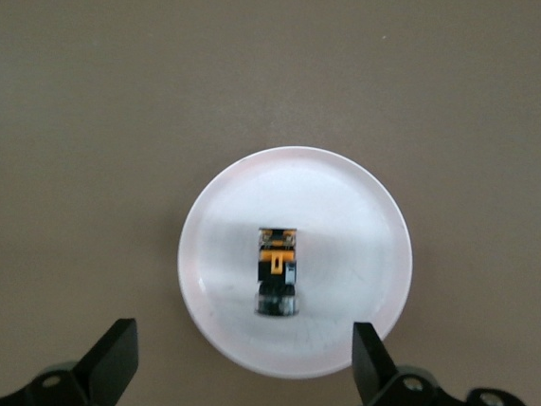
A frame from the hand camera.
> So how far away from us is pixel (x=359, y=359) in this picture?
13.6 cm
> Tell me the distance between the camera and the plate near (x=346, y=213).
29.4 cm
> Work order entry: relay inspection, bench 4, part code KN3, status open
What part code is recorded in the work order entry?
KN3
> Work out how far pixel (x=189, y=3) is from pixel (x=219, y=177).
14.9 cm
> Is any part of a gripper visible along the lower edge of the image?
Yes, it is.
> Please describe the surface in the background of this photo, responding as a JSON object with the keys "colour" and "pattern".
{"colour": "greyish brown", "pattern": "plain"}
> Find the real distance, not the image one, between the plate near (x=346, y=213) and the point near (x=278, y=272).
7.2 cm
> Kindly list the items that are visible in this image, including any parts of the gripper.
Round plate, small black-and-orange object, two gripper fingers
